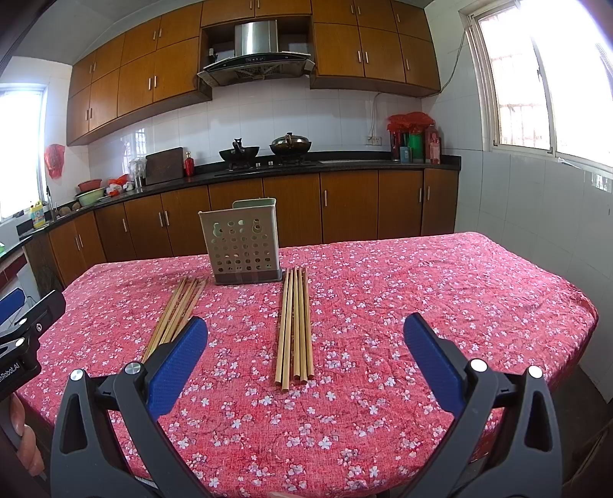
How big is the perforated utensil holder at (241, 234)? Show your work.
Actual span ~ 15.8 cm
Edge pixels: (236, 201), (243, 282)
Apparent span = sqrt((243 - 236)**2 + (282 - 201)**2) = 81 px
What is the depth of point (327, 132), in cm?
194.4
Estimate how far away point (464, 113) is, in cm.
133.3
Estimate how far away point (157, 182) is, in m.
1.85
